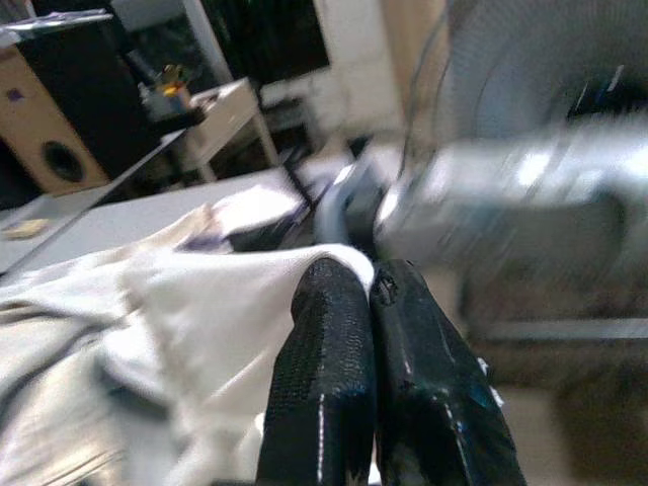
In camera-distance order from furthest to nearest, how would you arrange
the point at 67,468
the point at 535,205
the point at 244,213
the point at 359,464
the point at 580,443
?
the point at 580,443
the point at 244,213
the point at 67,468
the point at 535,205
the point at 359,464

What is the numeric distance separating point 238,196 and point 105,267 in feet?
0.678

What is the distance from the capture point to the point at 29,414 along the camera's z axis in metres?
0.285

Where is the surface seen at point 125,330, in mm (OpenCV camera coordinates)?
(-178, 79, 359)

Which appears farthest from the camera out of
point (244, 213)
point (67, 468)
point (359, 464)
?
point (244, 213)

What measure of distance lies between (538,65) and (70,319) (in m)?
0.585

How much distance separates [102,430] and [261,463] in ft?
0.958

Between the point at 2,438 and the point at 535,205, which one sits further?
the point at 2,438

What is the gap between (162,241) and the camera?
0.539m

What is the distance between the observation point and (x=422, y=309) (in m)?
0.071

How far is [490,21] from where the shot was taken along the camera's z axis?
50.8cm

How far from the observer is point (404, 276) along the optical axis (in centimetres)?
8.2

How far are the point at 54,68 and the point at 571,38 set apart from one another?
39.56 inches

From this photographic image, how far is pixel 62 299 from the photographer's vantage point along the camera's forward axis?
374mm

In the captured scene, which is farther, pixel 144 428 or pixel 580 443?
pixel 580 443

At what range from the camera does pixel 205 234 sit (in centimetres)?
50.6

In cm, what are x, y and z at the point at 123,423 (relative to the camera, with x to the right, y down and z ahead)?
(-14.7, 13.2, 29.5)

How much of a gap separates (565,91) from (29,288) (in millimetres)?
633

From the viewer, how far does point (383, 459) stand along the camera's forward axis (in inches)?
2.58

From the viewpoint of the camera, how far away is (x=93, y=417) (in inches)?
11.39

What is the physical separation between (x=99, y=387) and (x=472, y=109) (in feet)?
1.787

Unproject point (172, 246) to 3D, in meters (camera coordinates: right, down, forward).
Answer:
(-0.197, 0.007, 0.523)

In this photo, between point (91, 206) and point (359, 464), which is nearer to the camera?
point (359, 464)
